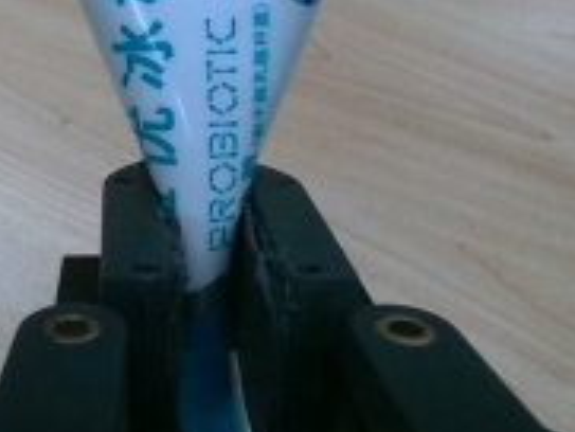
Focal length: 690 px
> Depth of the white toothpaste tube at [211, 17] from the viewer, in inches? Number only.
2.9
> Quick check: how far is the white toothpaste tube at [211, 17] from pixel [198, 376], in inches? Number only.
1.9
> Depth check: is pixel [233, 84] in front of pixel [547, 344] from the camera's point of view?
yes
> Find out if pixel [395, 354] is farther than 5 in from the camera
no
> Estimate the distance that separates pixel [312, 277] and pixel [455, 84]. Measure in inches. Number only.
8.9
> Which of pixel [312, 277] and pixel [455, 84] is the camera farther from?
pixel [455, 84]
